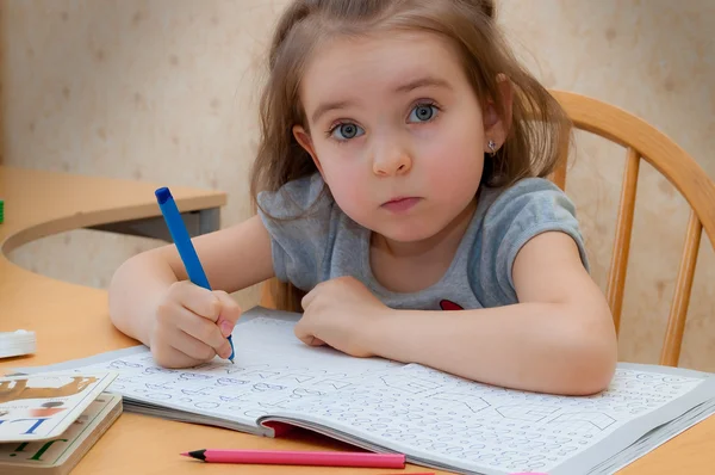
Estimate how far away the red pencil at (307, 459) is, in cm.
53.3
